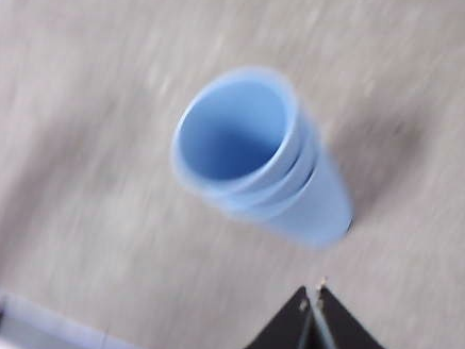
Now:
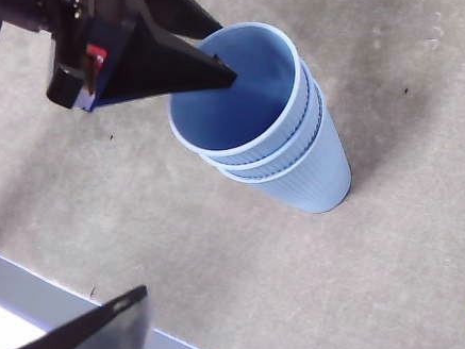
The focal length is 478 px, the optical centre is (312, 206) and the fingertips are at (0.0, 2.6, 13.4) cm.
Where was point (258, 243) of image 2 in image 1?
[266, 279]
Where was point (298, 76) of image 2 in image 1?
[292, 114]
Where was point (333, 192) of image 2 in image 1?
[335, 226]
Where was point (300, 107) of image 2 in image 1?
[297, 143]
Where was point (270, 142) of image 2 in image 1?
[271, 175]
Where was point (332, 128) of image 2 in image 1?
[330, 164]
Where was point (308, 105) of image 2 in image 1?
[304, 141]
